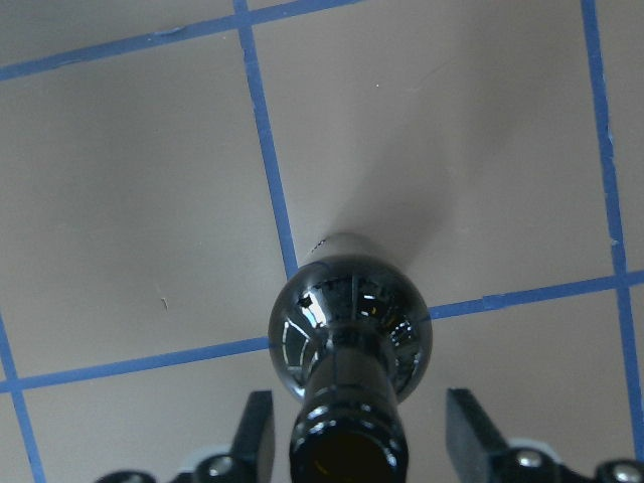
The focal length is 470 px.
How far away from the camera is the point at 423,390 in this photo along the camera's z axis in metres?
0.360

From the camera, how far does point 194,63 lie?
1.120ft

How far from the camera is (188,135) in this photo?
347 millimetres

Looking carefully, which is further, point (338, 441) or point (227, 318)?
point (227, 318)

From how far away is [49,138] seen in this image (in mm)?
353

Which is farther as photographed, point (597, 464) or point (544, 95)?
point (597, 464)

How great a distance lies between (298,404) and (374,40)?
28.0 cm

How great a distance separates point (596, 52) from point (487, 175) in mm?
113

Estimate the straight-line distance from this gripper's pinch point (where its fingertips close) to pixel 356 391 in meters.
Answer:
0.044

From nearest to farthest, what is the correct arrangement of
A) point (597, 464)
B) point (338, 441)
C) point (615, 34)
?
point (338, 441)
point (615, 34)
point (597, 464)

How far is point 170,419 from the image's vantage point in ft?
1.224

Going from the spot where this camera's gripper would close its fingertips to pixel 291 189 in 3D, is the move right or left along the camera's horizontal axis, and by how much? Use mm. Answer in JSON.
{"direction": "left", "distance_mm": 38}

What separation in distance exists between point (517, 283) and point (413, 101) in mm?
156

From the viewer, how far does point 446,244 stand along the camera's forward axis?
1.139 feet

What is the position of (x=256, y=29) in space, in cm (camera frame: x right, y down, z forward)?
(-5.2, -15.1, 33.7)

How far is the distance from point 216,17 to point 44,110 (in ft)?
0.487

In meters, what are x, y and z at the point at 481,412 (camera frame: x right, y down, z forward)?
(0.045, 0.051, 0.136)

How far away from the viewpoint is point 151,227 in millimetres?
357

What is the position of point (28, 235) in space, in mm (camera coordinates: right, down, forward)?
(-234, -2, 362)

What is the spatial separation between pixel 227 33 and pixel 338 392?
29.8 cm

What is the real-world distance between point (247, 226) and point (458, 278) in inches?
6.46

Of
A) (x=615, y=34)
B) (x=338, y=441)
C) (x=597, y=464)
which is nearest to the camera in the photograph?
(x=338, y=441)

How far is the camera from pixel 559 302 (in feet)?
1.141

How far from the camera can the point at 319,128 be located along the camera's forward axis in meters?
0.342

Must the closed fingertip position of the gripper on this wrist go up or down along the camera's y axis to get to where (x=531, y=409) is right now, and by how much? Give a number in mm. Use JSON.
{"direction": "down", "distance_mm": 72}

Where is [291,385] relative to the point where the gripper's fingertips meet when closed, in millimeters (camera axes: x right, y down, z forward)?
(-26, 1, 32)

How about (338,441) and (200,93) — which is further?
(200,93)
